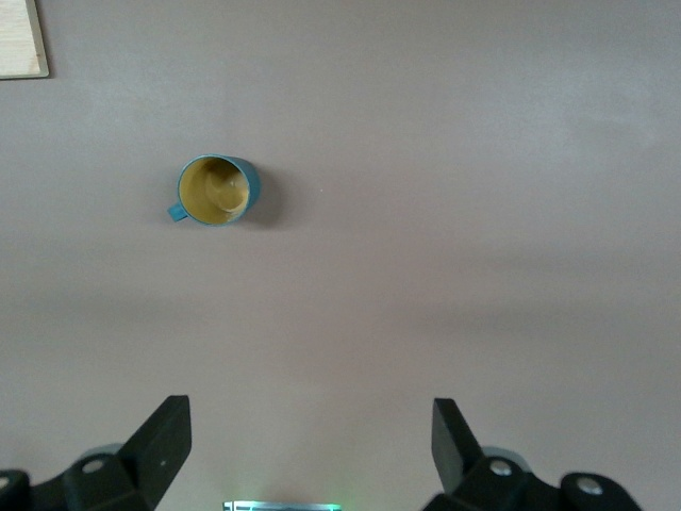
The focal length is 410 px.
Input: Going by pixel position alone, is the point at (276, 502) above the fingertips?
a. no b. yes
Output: a.
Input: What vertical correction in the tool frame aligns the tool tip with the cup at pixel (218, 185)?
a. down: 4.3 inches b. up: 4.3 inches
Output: b.
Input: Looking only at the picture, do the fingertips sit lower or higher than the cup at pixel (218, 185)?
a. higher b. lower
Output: b.
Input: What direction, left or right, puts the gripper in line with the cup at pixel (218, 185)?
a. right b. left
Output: b.
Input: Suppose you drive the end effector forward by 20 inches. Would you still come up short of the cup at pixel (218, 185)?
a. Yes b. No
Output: b.
